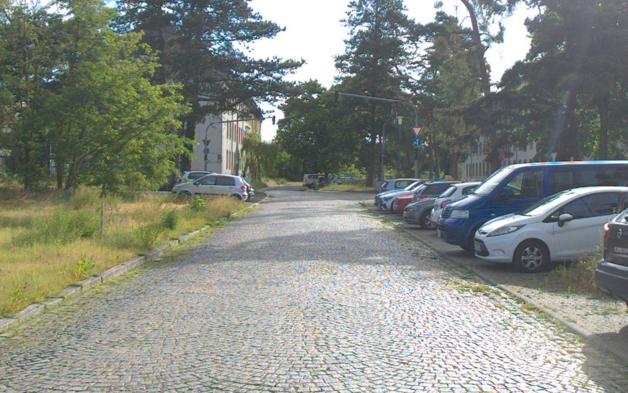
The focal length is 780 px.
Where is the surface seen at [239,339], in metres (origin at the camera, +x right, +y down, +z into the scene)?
(-0.70, 1.27, 7.38)

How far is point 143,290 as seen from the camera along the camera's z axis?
36.0 feet

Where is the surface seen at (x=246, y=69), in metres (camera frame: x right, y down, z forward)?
(-5.20, -9.29, 60.52)

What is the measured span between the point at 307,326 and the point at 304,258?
6.93 meters

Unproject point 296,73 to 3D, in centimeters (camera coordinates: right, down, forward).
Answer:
(-142, -929, 6221)

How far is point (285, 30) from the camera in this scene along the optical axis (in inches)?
2407

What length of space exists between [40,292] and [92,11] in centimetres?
2939

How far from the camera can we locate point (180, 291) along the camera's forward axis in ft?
35.3

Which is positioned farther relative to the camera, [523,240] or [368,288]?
[523,240]

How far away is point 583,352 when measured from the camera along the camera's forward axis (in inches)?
302

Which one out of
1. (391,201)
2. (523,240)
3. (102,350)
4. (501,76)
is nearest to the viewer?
(102,350)

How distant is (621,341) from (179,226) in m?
14.0

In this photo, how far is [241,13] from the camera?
194 ft

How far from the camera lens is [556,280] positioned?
1244cm

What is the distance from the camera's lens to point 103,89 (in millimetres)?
36349

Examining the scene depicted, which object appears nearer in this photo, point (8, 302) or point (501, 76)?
point (8, 302)

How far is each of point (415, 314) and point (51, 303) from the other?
4.42 metres

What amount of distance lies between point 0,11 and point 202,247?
24.8 metres

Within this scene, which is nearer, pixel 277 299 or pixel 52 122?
pixel 277 299

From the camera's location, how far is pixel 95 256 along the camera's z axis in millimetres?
13806

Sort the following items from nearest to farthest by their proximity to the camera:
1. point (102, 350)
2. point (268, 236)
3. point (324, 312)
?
point (102, 350) → point (324, 312) → point (268, 236)

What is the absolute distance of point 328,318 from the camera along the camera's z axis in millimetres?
8560

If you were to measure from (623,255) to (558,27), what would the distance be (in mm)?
33924
